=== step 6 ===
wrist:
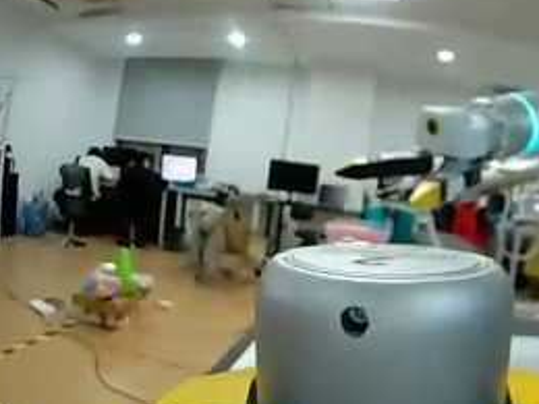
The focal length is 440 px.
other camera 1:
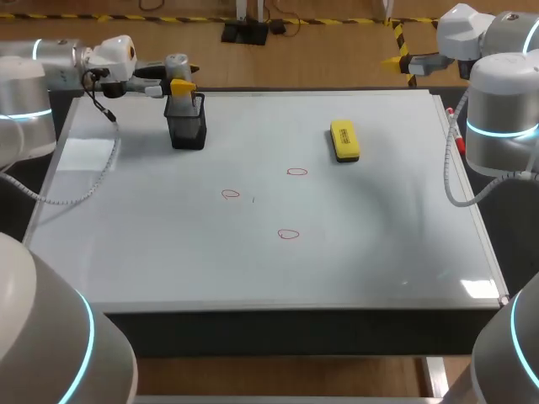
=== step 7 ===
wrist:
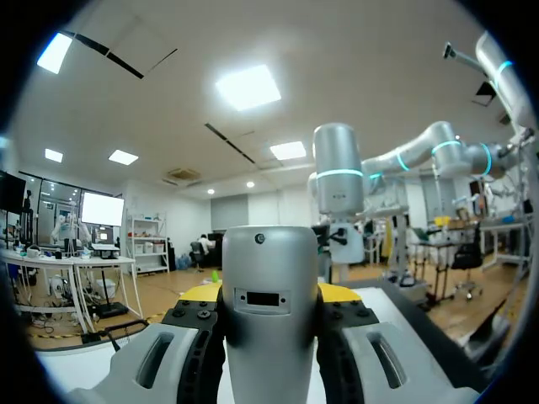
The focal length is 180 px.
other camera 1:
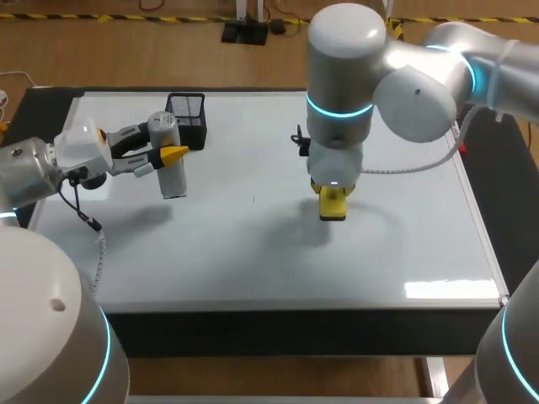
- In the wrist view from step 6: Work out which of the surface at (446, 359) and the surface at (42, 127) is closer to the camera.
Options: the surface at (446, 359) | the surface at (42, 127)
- the surface at (446, 359)
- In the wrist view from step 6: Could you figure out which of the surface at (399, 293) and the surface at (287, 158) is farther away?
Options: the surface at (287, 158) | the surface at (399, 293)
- the surface at (287, 158)
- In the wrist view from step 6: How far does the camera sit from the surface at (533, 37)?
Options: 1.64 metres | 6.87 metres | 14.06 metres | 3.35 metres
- 3.35 metres
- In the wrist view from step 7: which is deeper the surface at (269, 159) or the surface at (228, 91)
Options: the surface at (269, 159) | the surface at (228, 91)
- the surface at (269, 159)
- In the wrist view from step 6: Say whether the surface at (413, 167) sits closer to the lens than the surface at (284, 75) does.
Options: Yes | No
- Yes
